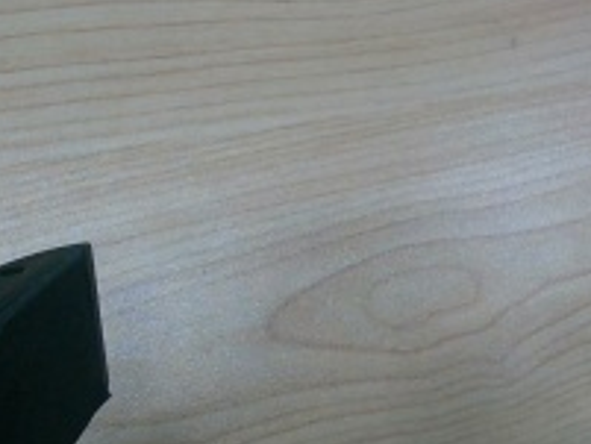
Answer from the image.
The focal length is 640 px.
<question>How much distance separates the camera from the spot at pixel 324,351 (cm)? A rough figure will do.</question>
<answer>12</answer>
<question>Quick check: how far is the spot at pixel 504,351 from the spot at pixel 107,80 (cm)? A rough figure will do.</question>
<answer>11</answer>
<question>Please report the distance between the lens and the spot at pixel 551,4. I need it in cm. A rough figure will do.</question>
<answer>18</answer>
<question>What's the camera's distance to the spot at pixel 369,307 (cm)? A rough figure will do.</question>
<answer>13</answer>
